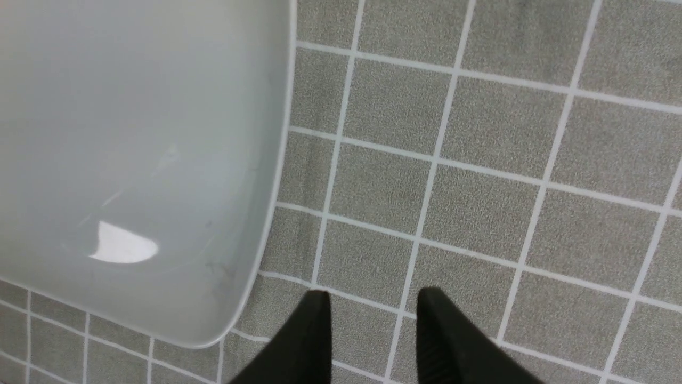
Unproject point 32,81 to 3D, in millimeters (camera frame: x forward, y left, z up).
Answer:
(284, 187, 70)

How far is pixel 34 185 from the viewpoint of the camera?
0.30 m

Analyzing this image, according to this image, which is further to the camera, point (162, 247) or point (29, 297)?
point (29, 297)

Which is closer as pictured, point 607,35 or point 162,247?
point 607,35

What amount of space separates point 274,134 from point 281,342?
15.6 centimetres

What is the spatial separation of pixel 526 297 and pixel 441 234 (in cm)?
4.8

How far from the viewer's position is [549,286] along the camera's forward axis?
22.2 centimetres

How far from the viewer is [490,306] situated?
0.23 metres

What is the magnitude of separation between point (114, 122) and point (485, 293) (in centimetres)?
21.8

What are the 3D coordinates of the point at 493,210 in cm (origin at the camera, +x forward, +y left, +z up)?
(22.3, -6.5, -0.4)

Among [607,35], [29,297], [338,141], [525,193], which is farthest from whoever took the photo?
[29,297]

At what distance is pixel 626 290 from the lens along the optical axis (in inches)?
8.35

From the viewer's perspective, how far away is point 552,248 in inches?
8.57

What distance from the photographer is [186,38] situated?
247 mm

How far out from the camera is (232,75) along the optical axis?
0.797ft

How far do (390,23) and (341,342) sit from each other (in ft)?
0.54

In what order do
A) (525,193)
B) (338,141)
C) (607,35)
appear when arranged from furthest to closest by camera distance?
(338,141)
(525,193)
(607,35)

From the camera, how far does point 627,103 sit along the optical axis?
0.20 m

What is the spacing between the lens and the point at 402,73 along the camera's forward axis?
0.22m

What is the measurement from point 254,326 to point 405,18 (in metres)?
0.18

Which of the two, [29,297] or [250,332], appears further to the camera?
[29,297]

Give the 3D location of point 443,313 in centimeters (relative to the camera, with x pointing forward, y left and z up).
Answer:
(9.9, -1.9, -2.3)

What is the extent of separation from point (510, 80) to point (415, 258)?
9.3cm
